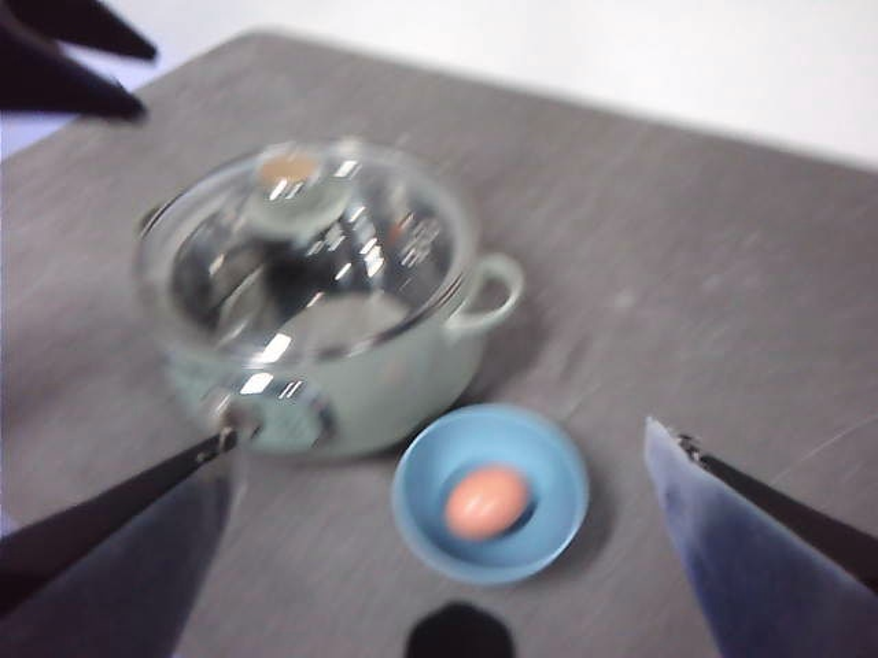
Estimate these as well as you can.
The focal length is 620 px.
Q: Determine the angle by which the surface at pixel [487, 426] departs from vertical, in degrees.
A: 18
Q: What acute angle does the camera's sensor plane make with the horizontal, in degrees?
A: 41
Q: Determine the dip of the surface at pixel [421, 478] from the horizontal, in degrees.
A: 67
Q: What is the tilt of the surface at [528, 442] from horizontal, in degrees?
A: 69
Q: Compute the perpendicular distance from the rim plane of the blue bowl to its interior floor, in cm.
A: 4.9
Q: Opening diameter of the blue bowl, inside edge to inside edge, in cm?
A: 11.2
